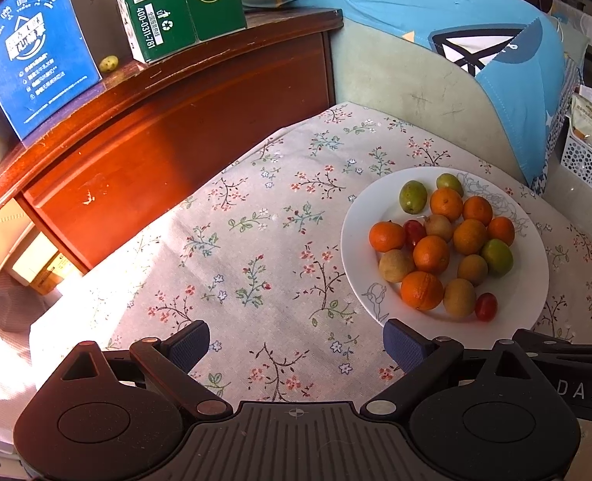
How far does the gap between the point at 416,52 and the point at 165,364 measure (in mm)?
385

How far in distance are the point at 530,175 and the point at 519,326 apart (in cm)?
20.8

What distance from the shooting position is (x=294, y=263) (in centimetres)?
26.2

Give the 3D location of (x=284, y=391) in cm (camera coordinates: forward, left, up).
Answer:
(19.2, 0.9, -11.0)

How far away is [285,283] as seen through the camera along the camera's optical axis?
25.0cm

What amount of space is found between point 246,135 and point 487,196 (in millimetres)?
303

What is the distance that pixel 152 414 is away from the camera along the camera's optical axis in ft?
0.17

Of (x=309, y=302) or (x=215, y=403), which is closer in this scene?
(x=215, y=403)

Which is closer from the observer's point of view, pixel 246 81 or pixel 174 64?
pixel 174 64

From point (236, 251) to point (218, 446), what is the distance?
24.1cm

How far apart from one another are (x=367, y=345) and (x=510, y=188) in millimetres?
247

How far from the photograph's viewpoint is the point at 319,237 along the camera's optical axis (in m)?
0.28

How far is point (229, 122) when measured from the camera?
0.34 metres

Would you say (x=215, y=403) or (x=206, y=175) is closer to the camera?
(x=215, y=403)

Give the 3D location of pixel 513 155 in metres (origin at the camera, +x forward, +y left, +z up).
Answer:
(0.258, -0.254, 0.103)

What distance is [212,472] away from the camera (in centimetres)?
3.8

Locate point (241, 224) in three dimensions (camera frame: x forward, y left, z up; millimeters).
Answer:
(302, 57, 17)

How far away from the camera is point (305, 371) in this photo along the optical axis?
20.0 cm

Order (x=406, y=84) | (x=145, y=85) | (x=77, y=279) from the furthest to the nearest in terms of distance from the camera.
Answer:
1. (x=77, y=279)
2. (x=406, y=84)
3. (x=145, y=85)

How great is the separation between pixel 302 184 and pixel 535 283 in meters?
0.26

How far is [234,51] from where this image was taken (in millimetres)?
265

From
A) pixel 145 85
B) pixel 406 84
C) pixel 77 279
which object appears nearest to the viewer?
pixel 145 85

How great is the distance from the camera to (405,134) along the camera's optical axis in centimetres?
34.3
